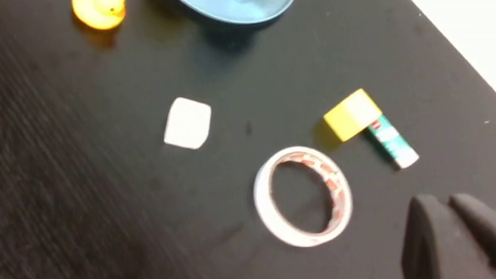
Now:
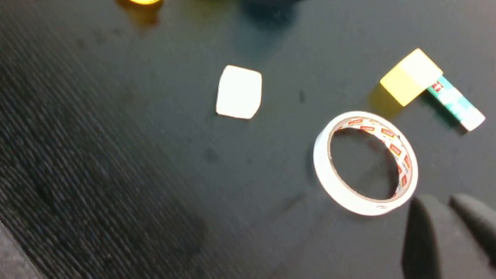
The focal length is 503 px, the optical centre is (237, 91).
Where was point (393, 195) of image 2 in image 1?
[326, 228]
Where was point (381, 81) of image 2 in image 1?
[324, 116]
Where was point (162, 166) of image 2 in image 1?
[107, 194]
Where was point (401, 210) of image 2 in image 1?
[332, 242]
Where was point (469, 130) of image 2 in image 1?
[403, 167]
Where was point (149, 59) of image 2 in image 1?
[103, 85]
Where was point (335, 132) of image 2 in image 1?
[277, 165]
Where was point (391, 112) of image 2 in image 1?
[331, 146]
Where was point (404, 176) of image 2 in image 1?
[337, 211]
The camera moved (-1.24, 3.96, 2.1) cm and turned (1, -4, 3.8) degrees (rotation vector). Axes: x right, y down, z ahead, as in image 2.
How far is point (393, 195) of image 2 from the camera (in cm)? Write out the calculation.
In image 1: (326, 228)
Lens distortion: small
Without the rotation = (326, 228) rotated by (-1, 4, -3.8) degrees = (373, 232)
Disparity in y = 232 - 195 = 37 px
Pixels from centre = 232 - 91 = 141 px
Depth = (focal length × move down - pixels from centre × move ahead) / disparity = (503 × 3.96 - 141 × 2.1) / 37 = (1991.88 - 296.1) / 37 = 1695.78 / 37 = 45.8 cm
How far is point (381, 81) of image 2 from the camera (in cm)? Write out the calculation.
In image 1: (324, 116)
Lens distortion: small
Without the rotation = (324, 116) rotated by (-1, 4, -3.8) degrees = (363, 118)
Disparity in y = 118 - 81 = 37 px
Pixels from centre = 118 - 91 = 27 px
Depth = (focal length × move down - pixels from centre × move ahead) / disparity = (503 × 3.96 - 27 × 2.1) / 37 = (1991.88 - 56.7) / 37 = 1935.18 / 37 = 52.3 cm
